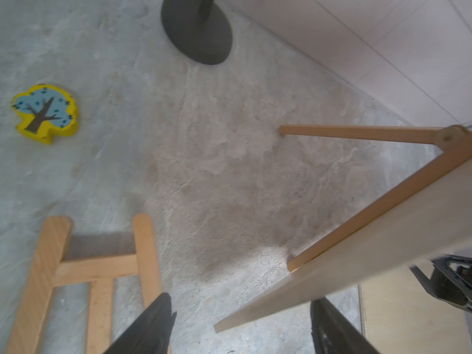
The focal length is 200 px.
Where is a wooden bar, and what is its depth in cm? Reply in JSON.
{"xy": [33, 310], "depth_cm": 15.4}
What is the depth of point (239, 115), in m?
0.32
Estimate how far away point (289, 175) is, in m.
0.35
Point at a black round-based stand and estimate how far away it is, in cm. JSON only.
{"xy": [194, 21], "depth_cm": 30.4}
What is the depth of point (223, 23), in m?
0.33
